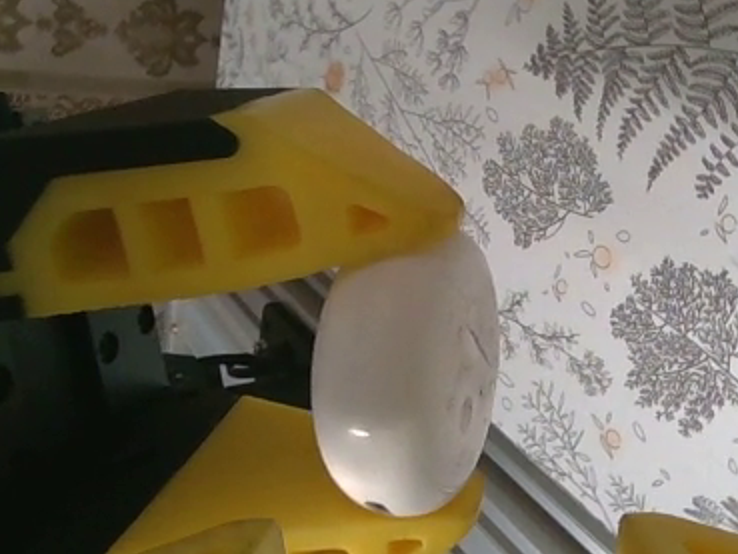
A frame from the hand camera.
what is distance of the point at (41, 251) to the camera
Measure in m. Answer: 0.113 m
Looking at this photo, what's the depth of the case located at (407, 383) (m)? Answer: 0.110 m
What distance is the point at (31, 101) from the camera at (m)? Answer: 0.629 m
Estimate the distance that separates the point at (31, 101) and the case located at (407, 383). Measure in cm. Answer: 60.3 cm
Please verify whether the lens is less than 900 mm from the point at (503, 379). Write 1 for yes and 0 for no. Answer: 1
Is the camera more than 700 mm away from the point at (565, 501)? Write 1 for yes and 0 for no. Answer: 0
